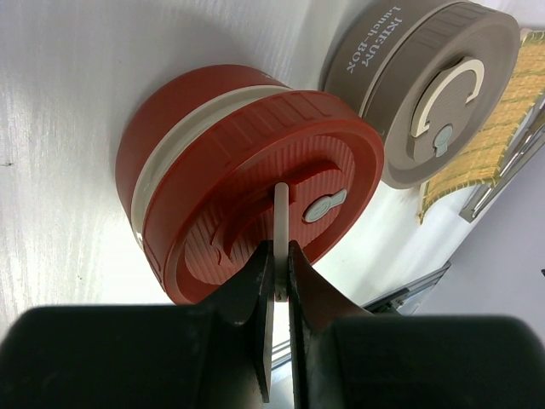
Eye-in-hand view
**I'm checking: the surface at (276, 213) further than 0.3 metres from the camera?**
no

**Which of the surface at (84, 248) and the surface at (418, 221) is at the greater distance from the camera?**
surface at (418, 221)

**Has the surface at (212, 251) got more than 0.07 metres of space between it and the camera?**
yes

**Which of these is closer to the viewer: the surface at (119, 39) or the surface at (430, 113)?**
surface at (119, 39)

**Depth to the surface at (526, 89), please. (in m) Leave out the unit.**
0.412

